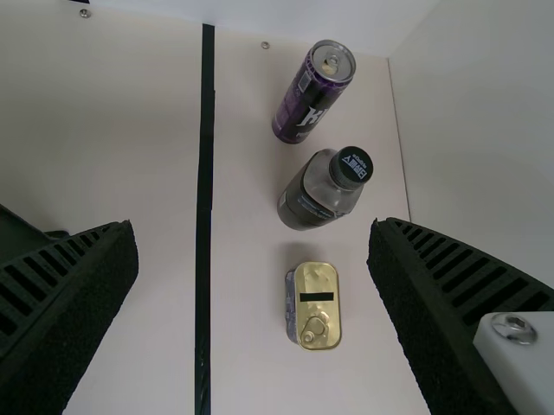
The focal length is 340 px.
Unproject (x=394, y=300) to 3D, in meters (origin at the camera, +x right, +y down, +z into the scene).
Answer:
(0.033, 0.026, 0.095)

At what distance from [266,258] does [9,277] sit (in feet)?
1.226

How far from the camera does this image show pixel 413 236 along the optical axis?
10.1cm

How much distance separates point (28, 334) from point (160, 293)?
1.153ft

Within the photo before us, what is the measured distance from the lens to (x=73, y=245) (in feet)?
0.309

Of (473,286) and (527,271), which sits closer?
(473,286)

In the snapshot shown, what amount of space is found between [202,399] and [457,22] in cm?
57.4

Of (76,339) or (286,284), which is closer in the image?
(76,339)

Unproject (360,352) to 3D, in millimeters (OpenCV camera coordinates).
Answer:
(109, 192, 446)

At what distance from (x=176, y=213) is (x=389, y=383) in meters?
0.356

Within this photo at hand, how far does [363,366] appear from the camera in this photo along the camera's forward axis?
1.451 ft

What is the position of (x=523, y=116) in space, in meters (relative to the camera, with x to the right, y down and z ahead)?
(0.265, -0.098, 0.363)

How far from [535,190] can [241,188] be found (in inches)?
13.16

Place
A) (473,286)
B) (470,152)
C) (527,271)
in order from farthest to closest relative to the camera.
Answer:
1. (470,152)
2. (527,271)
3. (473,286)

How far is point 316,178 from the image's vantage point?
35.0cm

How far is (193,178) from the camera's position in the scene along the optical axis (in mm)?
445

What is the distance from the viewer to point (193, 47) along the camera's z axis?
0.497 metres

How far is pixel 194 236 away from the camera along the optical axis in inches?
16.74

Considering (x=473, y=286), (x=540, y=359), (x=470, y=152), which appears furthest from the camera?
(x=470, y=152)

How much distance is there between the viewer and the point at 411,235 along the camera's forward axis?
101mm

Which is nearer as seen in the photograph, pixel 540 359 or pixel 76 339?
pixel 540 359

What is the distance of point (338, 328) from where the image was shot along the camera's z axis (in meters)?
0.398

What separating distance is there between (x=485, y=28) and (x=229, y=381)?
1.717ft
